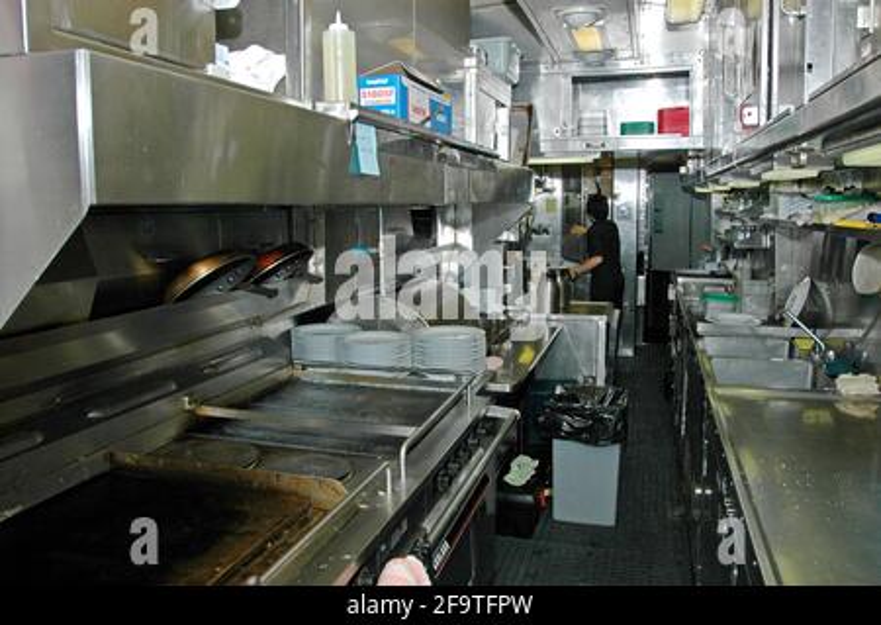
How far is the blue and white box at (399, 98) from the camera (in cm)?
226.8
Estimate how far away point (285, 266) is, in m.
2.205
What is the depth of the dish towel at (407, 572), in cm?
161.7
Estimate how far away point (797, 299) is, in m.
3.922
